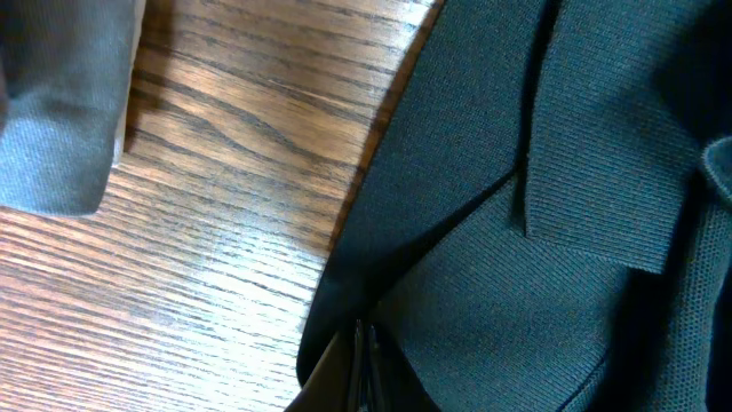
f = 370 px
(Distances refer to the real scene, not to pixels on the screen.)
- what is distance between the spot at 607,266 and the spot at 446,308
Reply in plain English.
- Close to 5cm.
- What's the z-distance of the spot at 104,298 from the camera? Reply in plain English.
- I'd say 11cm.
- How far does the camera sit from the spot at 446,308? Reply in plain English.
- 11cm, roughly.
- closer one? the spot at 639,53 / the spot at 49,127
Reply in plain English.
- That would be the spot at 49,127.
